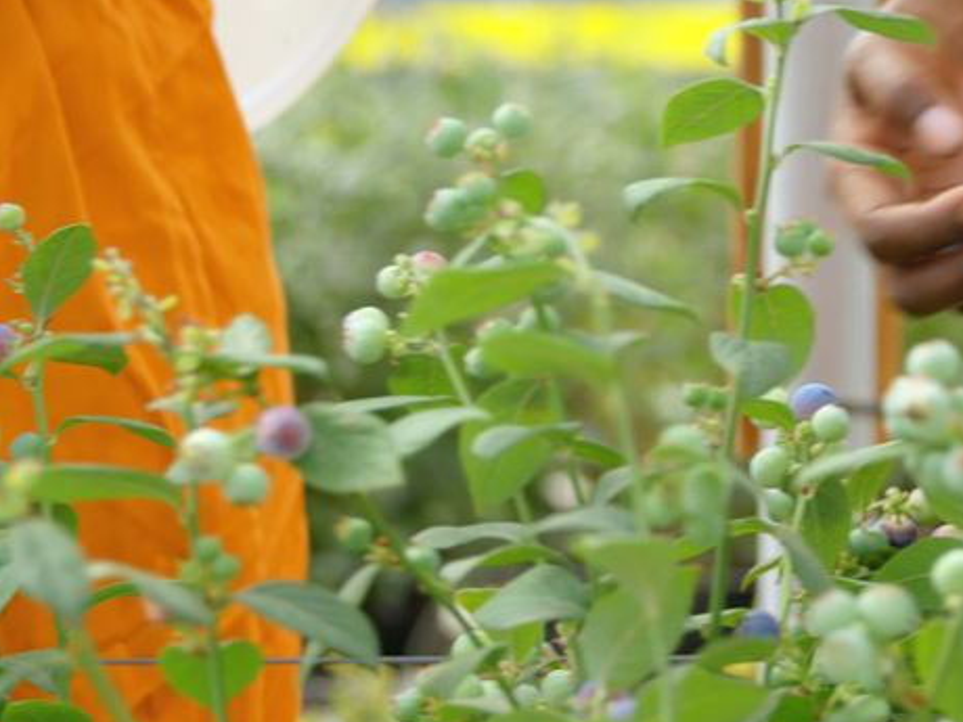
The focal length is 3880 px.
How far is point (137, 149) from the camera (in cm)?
207.2
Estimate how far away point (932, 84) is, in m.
2.024
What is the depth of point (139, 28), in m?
2.109
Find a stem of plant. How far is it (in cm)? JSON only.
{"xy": [746, 310], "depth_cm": 140.3}
